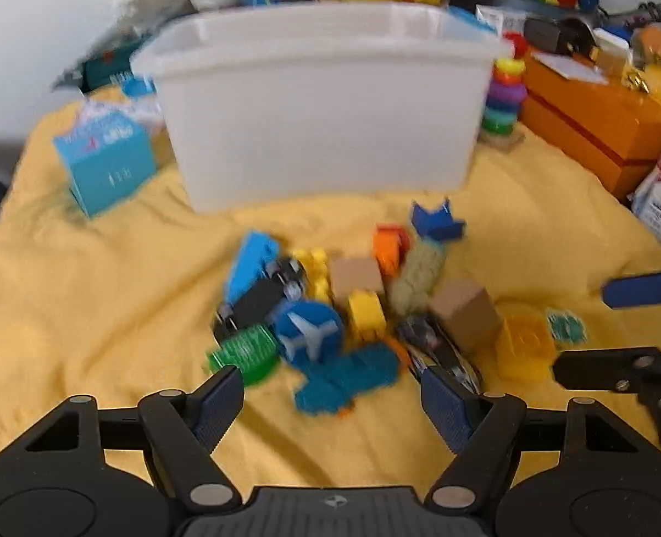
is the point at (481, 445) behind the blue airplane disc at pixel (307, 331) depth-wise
No

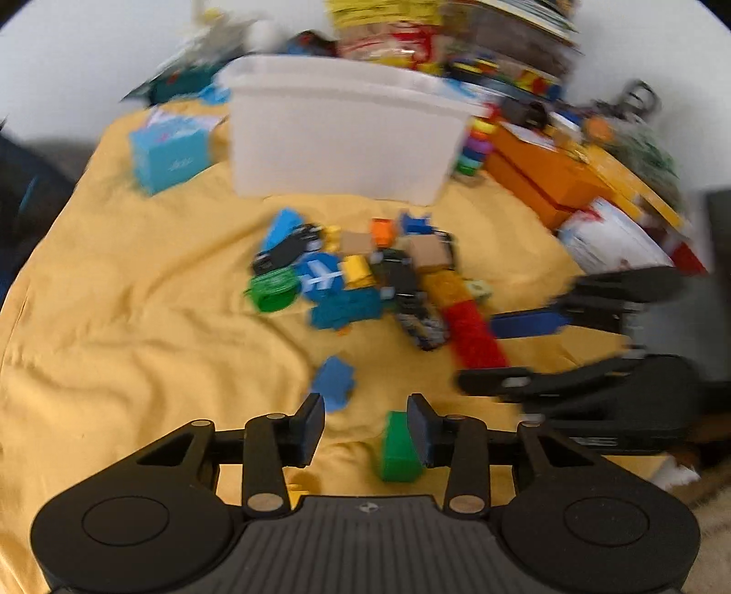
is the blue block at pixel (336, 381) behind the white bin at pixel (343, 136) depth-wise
No

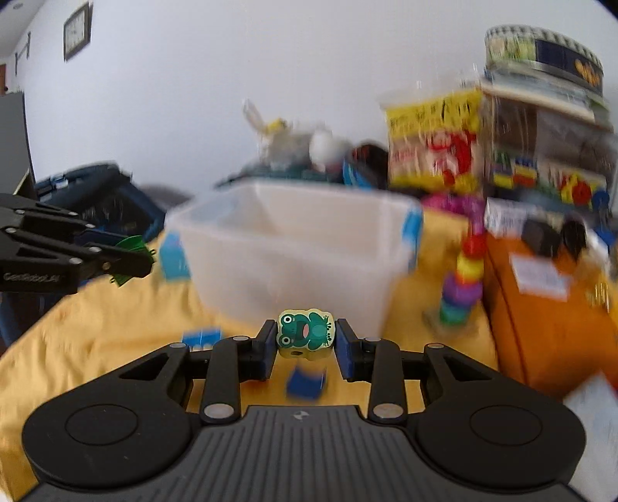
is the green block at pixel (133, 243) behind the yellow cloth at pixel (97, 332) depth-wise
No

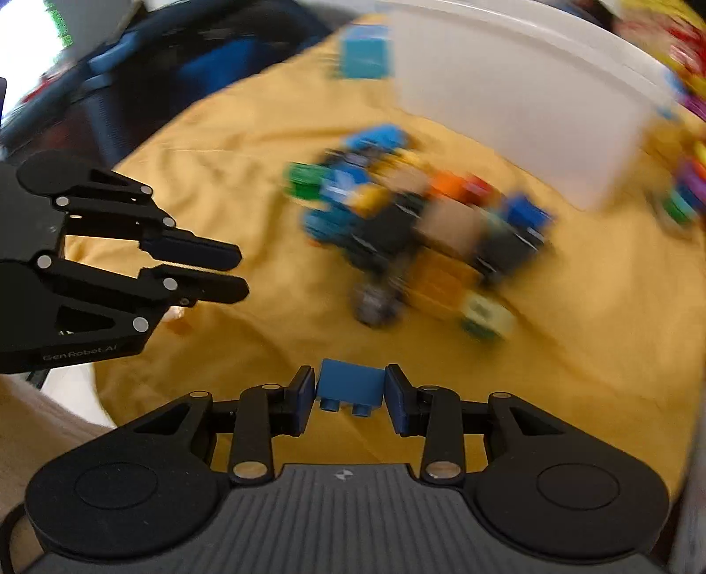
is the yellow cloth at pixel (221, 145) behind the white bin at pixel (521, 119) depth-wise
Yes

